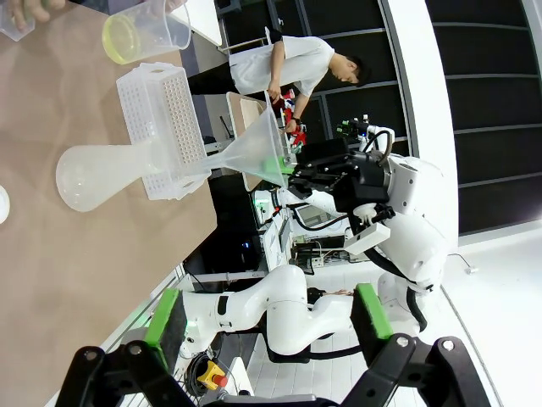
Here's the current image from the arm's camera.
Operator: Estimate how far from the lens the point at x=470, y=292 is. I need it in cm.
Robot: That's 330.6 centimeters.
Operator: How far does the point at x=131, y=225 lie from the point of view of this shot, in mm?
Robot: Maybe 549 millimeters.
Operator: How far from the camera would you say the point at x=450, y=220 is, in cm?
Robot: Depth: 448.4 centimeters.
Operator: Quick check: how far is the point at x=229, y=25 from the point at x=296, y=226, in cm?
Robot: Around 378.0 centimeters, point to point.
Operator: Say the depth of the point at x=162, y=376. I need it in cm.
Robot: I'd estimate 8.1 centimeters.
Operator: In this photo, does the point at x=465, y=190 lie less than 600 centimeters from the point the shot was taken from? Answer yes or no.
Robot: yes
